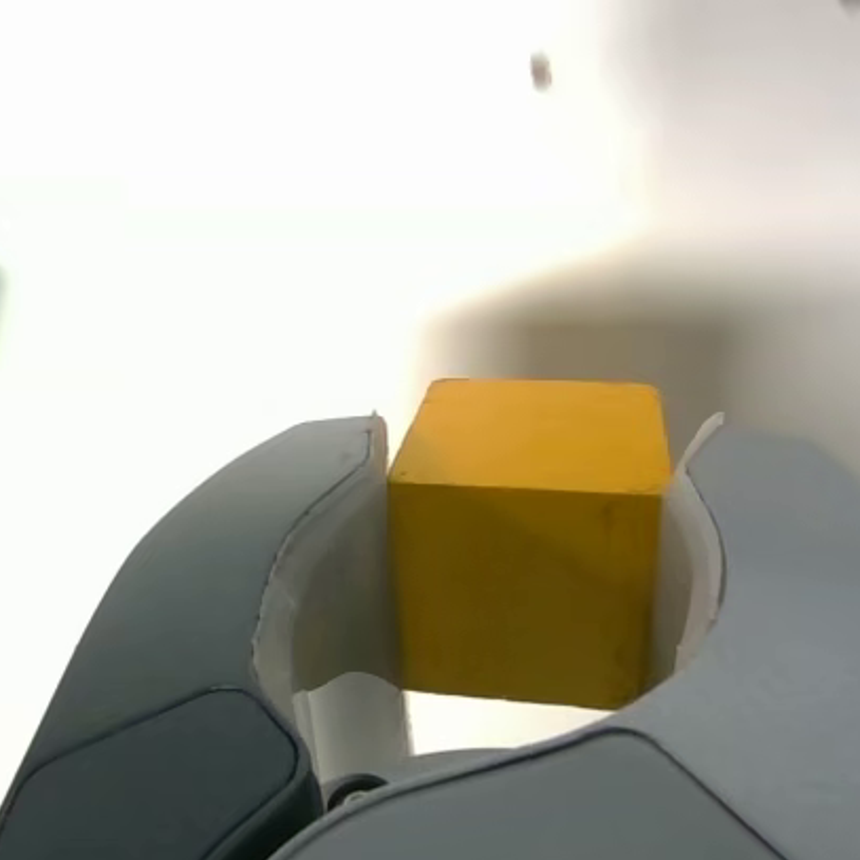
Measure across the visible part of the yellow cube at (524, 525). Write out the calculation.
Real span ~ 5.3 cm
Edge pixels: (510, 698), (537, 380)
Span in pixels = sqrt((537 - 510)**2 + (698 - 380)**2) = 319 px
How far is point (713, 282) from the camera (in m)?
0.18
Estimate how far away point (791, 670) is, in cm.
6.6
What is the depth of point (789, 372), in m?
0.19
